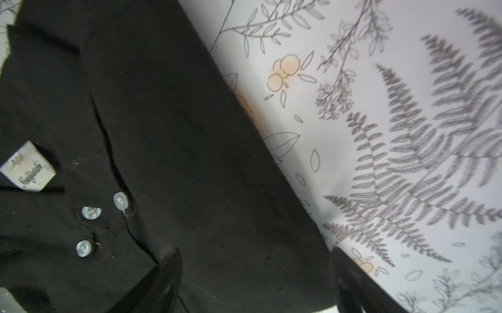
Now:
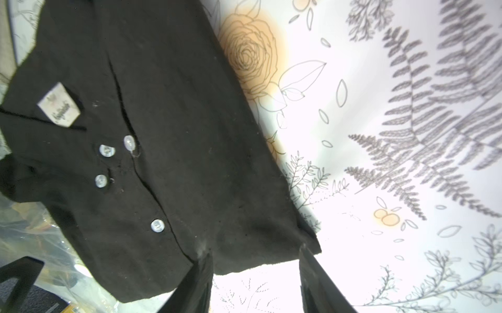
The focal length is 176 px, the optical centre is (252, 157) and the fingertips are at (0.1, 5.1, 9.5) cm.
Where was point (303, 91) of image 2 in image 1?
[281, 157]
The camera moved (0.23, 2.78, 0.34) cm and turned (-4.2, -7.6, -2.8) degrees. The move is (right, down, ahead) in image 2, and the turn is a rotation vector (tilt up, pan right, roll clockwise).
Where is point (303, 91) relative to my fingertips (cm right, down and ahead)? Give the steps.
Same point in image 1: (281, 157)
Lens distortion: small, but non-square pixels can throw off triangulation
Depth by eye ~ 9.8 cm
Right of the camera ~ 2.8 cm
Down from the camera ~ -3.4 cm
From the fingertips = (right, down, depth) - fingertips = (2.8, -3.4, 9.8) - (0.1, 5.1, 9.5) = (2.7, -8.5, 0.3) cm
Would the fingertips close on that exact spot? no
